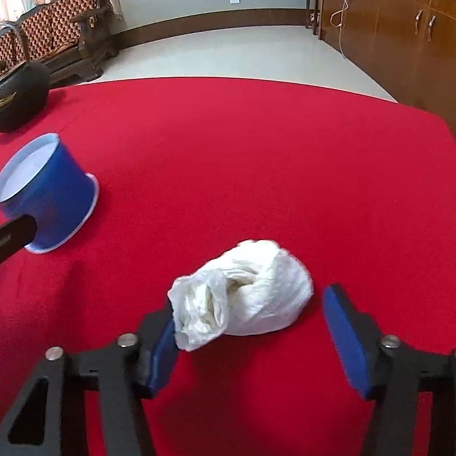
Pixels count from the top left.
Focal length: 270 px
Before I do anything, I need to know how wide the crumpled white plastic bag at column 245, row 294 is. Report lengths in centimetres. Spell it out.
four centimetres

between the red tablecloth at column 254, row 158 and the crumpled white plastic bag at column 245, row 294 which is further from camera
the red tablecloth

